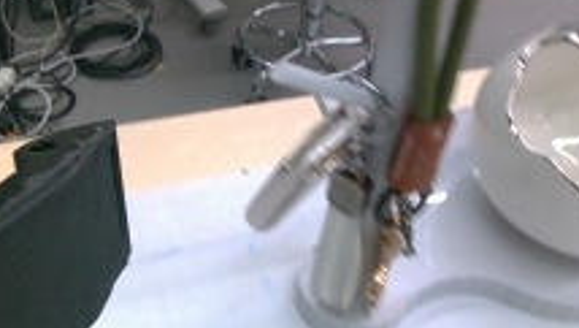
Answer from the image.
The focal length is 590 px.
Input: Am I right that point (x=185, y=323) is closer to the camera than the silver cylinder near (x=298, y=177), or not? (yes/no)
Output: no
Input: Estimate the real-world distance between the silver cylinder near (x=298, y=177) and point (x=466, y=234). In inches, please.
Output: I'd say 5.9 inches.
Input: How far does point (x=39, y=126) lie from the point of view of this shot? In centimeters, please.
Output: 127.7 centimeters from the camera.
